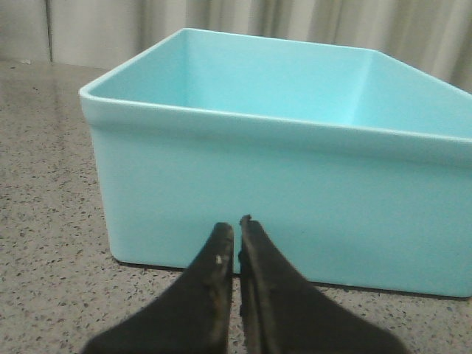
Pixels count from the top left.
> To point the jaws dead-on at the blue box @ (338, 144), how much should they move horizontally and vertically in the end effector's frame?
right 4.9 centimeters, up 2.0 centimeters
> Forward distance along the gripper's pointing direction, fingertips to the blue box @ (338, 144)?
6.4 centimeters
